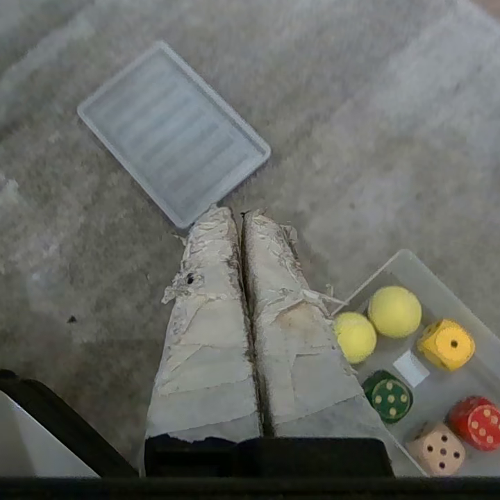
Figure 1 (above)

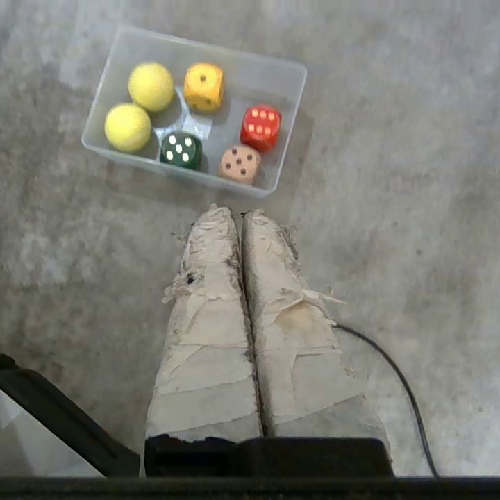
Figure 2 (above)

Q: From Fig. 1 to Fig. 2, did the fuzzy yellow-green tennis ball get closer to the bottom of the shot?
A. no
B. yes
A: A
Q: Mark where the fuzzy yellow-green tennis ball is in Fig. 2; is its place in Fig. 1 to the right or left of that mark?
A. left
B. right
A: B
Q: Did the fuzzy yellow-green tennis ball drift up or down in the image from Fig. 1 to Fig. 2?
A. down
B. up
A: B
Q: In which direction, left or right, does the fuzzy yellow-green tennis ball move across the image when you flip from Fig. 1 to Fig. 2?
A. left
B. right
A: A
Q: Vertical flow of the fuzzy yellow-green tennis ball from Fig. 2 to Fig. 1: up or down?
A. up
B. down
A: B
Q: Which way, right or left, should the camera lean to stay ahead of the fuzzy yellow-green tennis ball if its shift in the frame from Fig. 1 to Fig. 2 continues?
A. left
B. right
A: A
